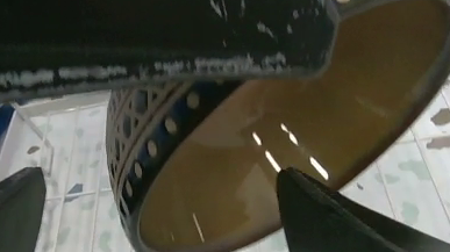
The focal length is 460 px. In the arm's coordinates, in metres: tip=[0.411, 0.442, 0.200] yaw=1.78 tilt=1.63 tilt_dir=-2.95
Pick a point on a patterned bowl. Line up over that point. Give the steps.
Patterned bowl: pixel (198, 151)
Going straight down, the gripper lands at: (171, 205)
Gap right in the picture ≈ 0.011 m
Gap up in the picture ≈ 0.021 m
Picture right, in the arm's axes = (cos(yaw), sin(yaw)) = (cos(1.78), sin(1.78)) = (-0.208, 0.978)
Picture up, in the arm's axes = (-sin(yaw), cos(yaw)) = (-0.978, -0.208)
Move = gap right · picture right + gap up · picture up = 0.011 · (-0.208, 0.978) + 0.021 · (-0.978, -0.208) = (-0.023, 0.006) m
New position = tip + move = (0.411, 0.442) + (-0.023, 0.006) = (0.388, 0.448) m
Length of the move = √((-0.023)² + 0.006²) = 0.024 m
Lined up before moving (within 0.02 m)? 0.024 ≥ 0.02, so no
